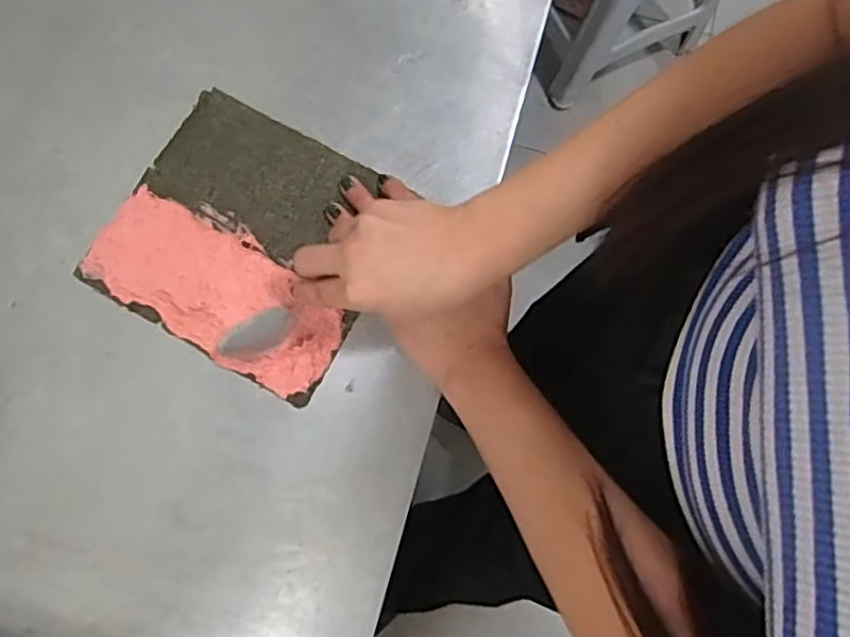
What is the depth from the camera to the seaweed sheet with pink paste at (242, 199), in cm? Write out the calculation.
Opposite edges: (305, 135), (166, 332)
Real size across the line of sight ≈ 17.7 cm
Apparent size = √((305 − 166)² + (332 − 135)²) = 241 px
Focal length ≈ 650 px
Distance = focal length × real size / apparent size = 650 × 17.7 / 241 = 47.7 cm
